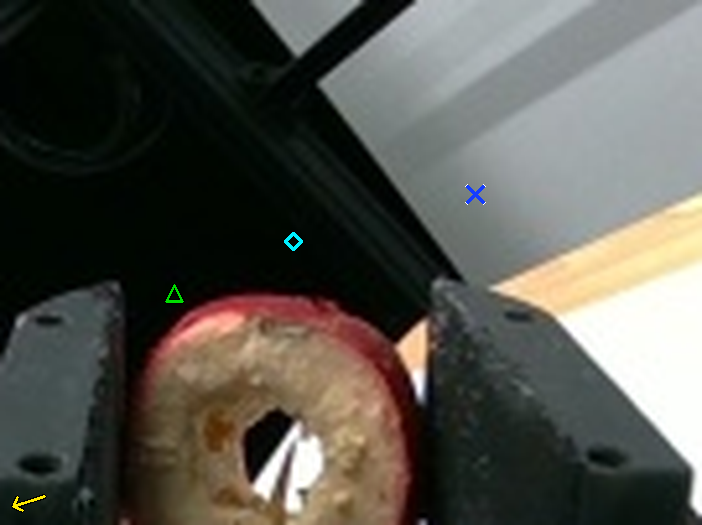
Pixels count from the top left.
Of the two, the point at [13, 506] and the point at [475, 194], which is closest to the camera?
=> The point at [13, 506].
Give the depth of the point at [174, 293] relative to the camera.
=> About 1.53 meters.
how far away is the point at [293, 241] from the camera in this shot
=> About 1.64 meters.
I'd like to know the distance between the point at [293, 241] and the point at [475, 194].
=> About 0.35 meters.
